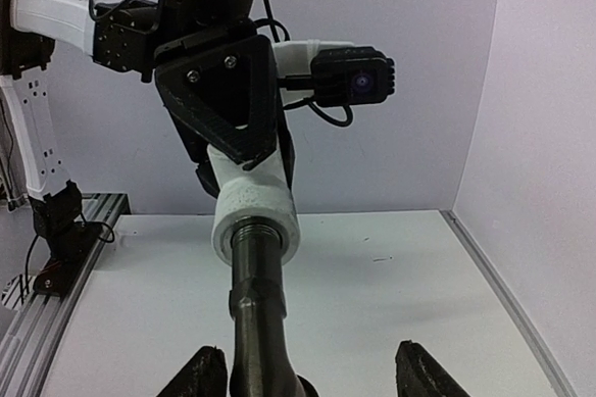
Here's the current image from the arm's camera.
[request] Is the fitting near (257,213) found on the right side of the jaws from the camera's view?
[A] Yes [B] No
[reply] [B]
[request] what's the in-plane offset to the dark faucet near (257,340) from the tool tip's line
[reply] 0.017m left, 0.007m up
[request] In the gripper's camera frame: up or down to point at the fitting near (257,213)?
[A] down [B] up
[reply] [B]
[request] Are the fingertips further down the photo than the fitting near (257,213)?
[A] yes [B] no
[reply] [A]
